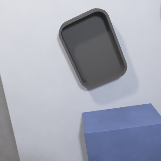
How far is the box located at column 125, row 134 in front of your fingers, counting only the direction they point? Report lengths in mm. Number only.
245
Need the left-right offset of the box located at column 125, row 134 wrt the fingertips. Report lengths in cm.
10.2 right
